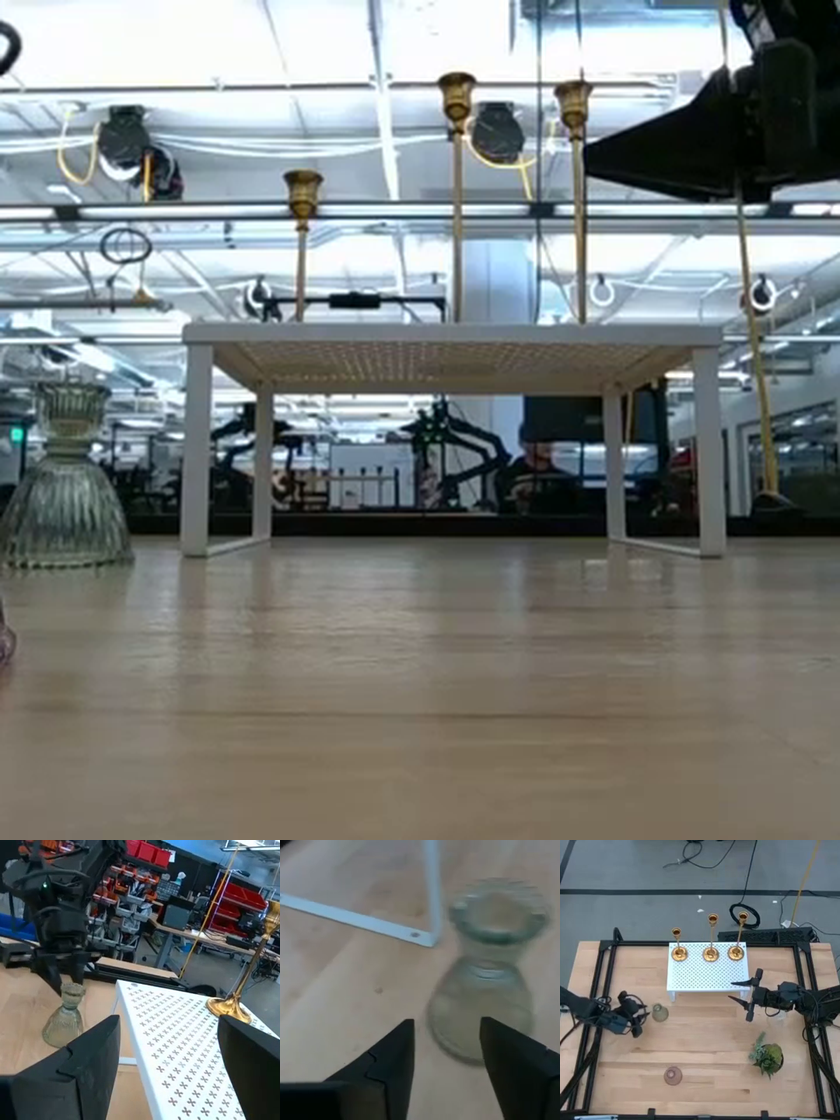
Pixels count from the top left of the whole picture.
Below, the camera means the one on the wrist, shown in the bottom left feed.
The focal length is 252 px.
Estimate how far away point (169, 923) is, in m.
2.27
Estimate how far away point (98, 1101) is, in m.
0.07
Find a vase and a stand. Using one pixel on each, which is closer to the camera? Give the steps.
Vase: at (65, 1020), depth ≈ 42.4 cm
Stand: at (181, 1035), depth ≈ 27.4 cm
Comparison: 27.4 < 42.4
Closer: stand
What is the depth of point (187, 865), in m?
4.38
